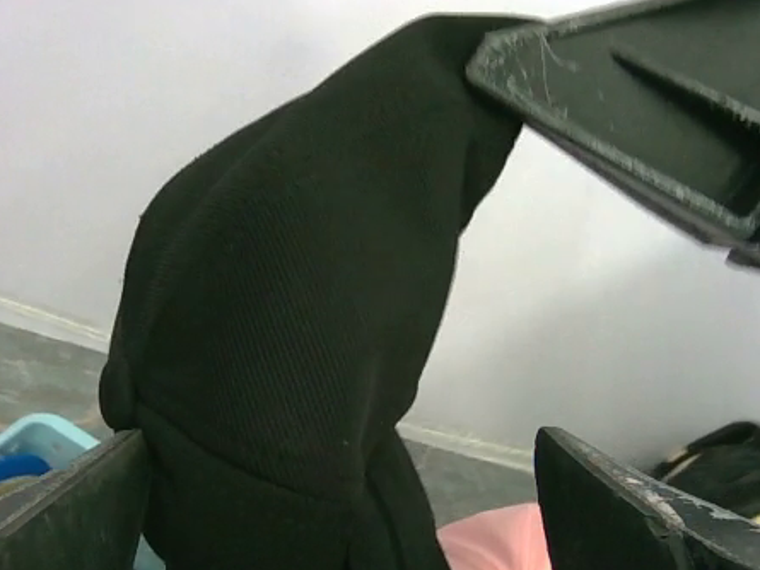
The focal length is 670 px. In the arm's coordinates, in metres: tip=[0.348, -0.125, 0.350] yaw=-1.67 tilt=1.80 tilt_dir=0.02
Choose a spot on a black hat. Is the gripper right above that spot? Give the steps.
Black hat: pixel (289, 378)
Going straight down, the gripper lands at: (339, 444)
Gap right in the picture ≈ -0.019 m
Gap up in the picture ≈ -0.006 m, ignoring height (the point only appears above the landing spot because of the viewpoint)
Picture right, in the arm's axes = (cos(yaw), sin(yaw)) = (cos(-1.67), sin(-1.67)) = (-0.099, -0.995)
Picture up, in the arm's axes = (-sin(yaw), cos(yaw)) = (0.995, -0.099)
Move = gap right * picture right + gap up * picture up = -0.019 * (-0.099, -0.995) + (-0.006) * (0.995, -0.099) = (-0.004, 0.019) m
New position = tip + move = (0.348, -0.125) + (-0.004, 0.019) = (0.344, -0.106) m
Distance to move = sqrt((-0.004)^2 + 0.019^2) = 0.019 m
Lined up (within 0.02 m)? 0.019 < 0.02, so yes
